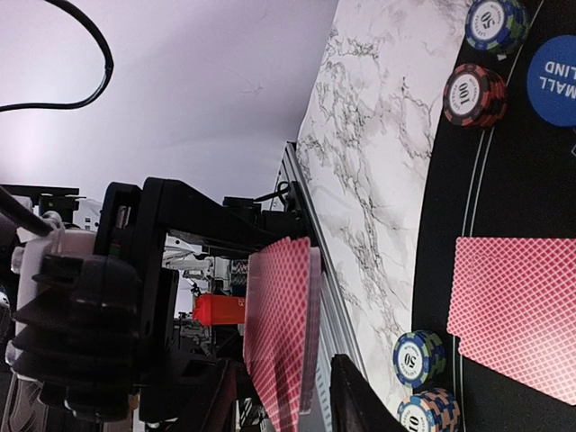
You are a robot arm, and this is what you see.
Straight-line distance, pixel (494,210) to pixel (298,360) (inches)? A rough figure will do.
My estimate is 5 inches.

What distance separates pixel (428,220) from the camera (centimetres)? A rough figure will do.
That's 21 centimetres.

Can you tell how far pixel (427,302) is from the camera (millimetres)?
199 millimetres, roughly.

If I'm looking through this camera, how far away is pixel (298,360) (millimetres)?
It's 98 millimetres away.

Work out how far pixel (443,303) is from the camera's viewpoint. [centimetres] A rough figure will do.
18 centimetres from the camera.

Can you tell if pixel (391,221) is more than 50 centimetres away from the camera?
nope

